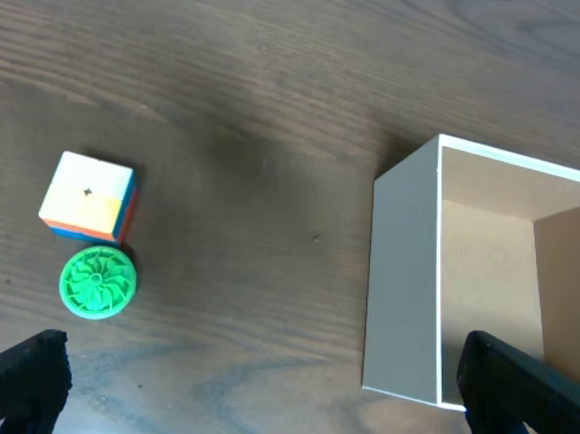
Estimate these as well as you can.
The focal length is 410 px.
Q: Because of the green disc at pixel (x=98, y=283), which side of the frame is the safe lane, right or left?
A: Right.
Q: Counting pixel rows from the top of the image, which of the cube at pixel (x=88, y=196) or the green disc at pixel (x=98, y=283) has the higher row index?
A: The green disc.
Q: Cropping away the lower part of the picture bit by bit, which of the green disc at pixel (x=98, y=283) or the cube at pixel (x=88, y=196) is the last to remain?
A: The cube.
